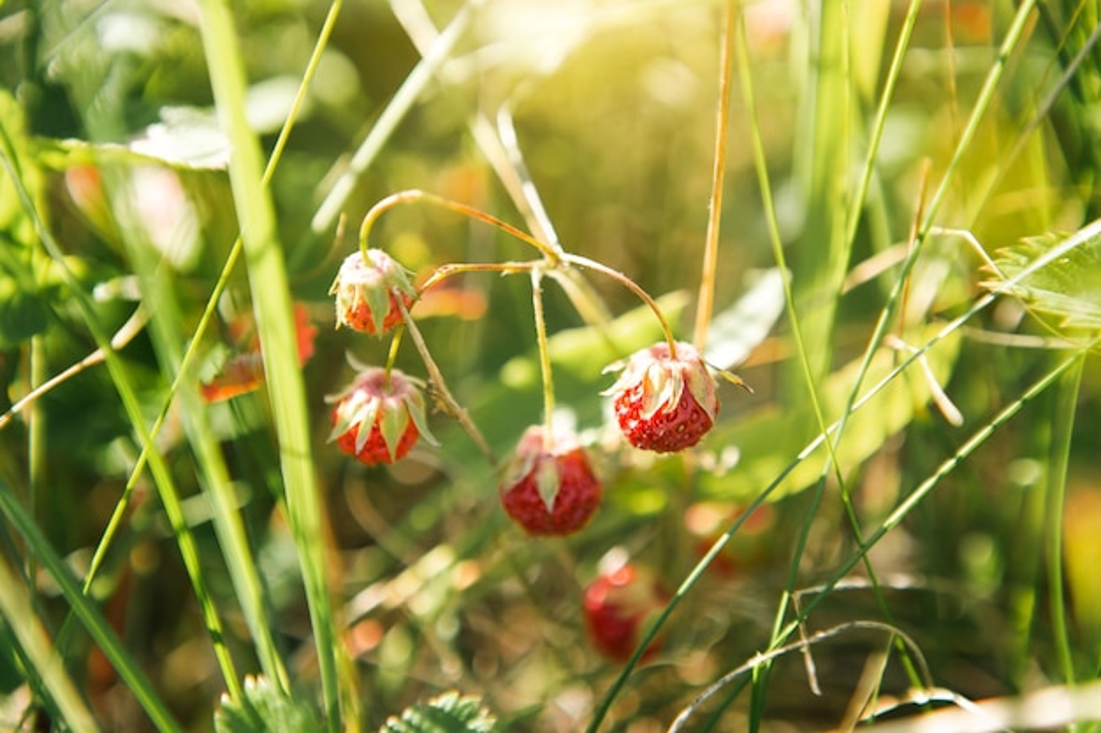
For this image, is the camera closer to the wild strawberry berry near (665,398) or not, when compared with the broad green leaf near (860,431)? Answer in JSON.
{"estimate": true}

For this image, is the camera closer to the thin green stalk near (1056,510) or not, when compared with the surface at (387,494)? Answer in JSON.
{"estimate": true}

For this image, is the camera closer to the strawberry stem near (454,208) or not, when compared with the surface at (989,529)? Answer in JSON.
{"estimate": true}

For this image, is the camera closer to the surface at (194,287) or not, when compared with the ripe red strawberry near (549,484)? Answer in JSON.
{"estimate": false}

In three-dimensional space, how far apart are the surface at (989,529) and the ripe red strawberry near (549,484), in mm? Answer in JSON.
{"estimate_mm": 79}

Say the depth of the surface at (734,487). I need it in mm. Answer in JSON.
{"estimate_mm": 234}

